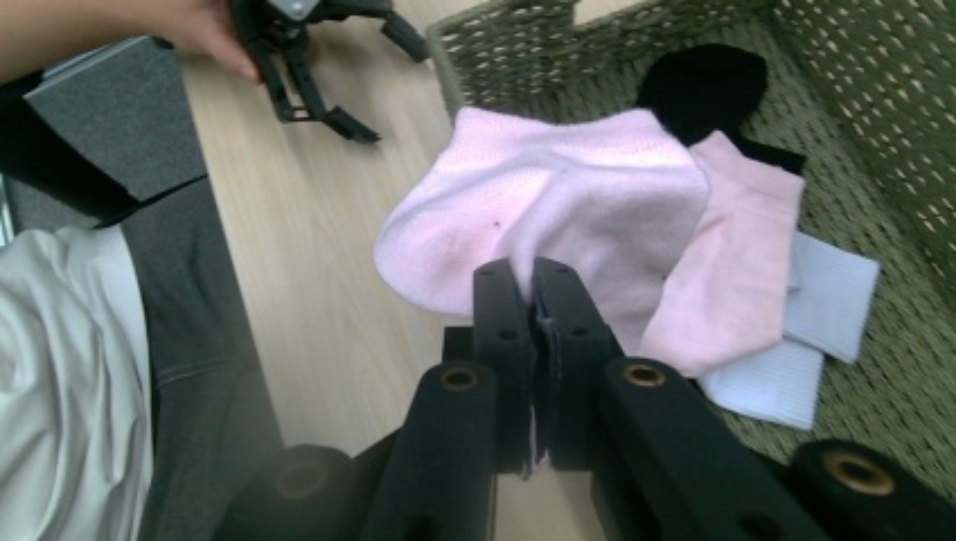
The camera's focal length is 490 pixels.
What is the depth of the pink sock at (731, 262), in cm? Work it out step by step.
Physical span ~ 13.6 cm
Endpoints: (703, 372), (757, 163)
Span in pixels = sqrt((757 - 703)**2 + (372 - 163)**2) = 216 px
Depth = focal length * physical span / span in pixels = 490 * 13.6 / 216 = 30.9 cm
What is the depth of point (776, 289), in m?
0.29
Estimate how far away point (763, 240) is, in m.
0.30
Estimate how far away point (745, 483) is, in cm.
5.1
